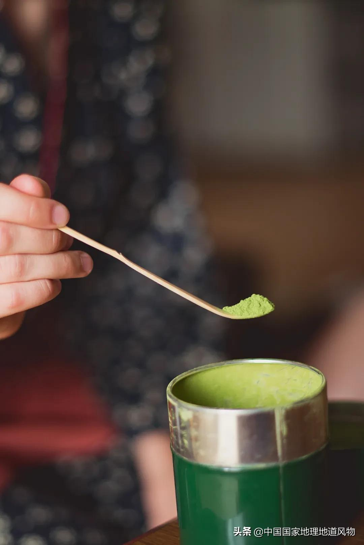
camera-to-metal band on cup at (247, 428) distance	0.359 m.
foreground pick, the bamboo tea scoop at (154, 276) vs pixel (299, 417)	Pixel (299, 417).
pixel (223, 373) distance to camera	0.414 m.
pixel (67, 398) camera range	0.631 m.
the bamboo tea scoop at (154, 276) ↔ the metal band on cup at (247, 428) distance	0.113 m.
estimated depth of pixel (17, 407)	0.618 m.
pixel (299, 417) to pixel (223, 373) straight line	0.060 m.
